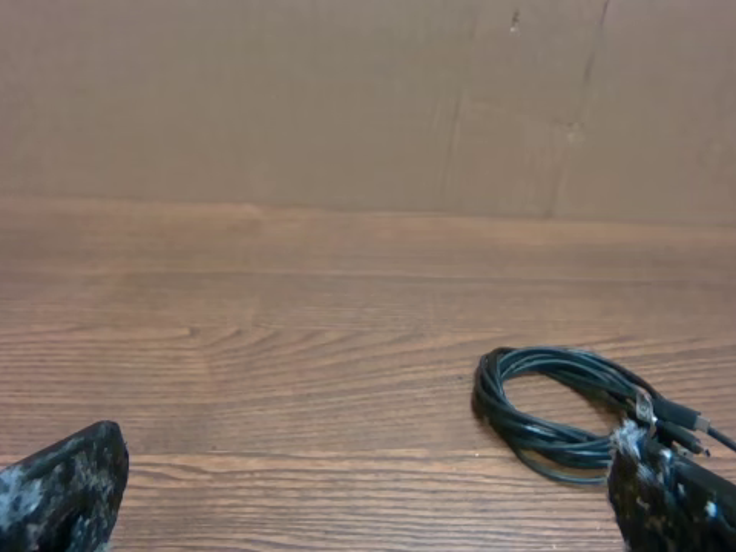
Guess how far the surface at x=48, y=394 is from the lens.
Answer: roughly 324 millimetres
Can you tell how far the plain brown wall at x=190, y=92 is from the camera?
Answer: roughly 539 millimetres
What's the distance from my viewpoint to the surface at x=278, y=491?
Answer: roughly 275 millimetres
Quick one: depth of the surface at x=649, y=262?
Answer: roughly 554 millimetres
